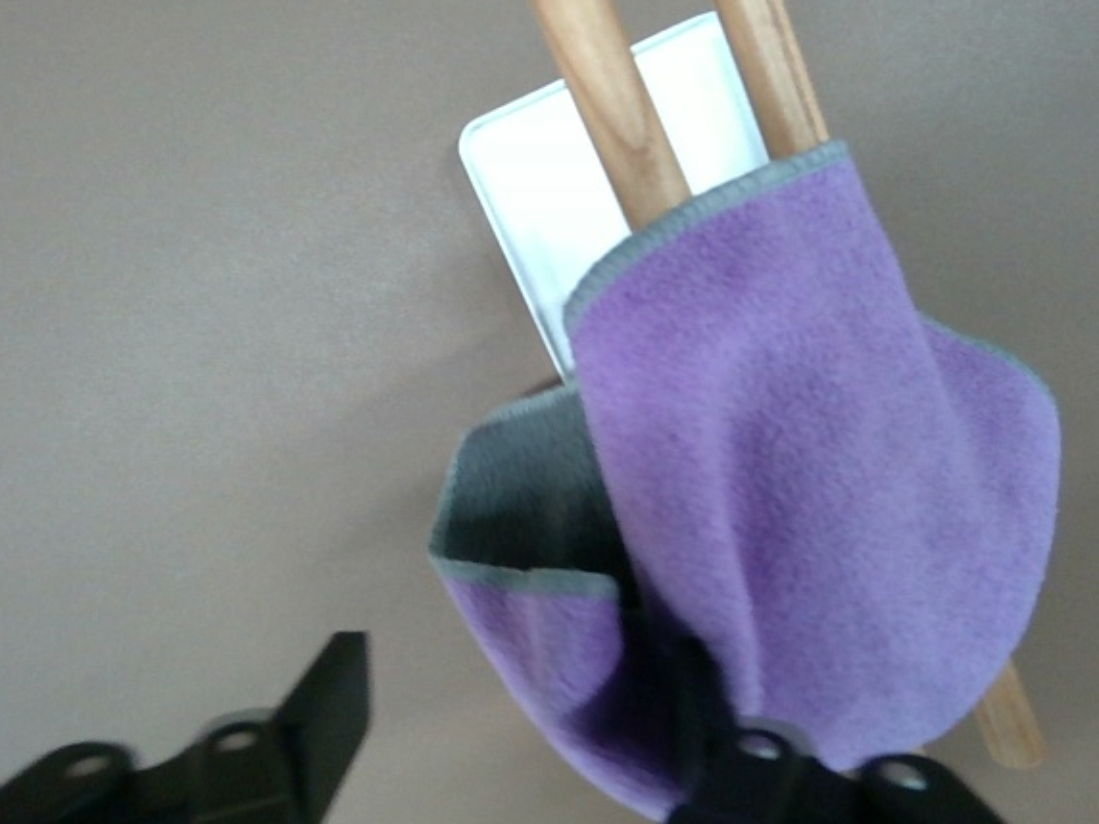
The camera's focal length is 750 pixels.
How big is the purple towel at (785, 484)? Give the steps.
Real size ≈ 12.9 cm
Endpoints: (523, 704), (964, 336)
Size in pixels = √((964 − 523)² + (704 − 336)²) = 574 px
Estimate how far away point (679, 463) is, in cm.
14.1
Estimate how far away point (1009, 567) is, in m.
0.17
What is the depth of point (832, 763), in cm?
15.6
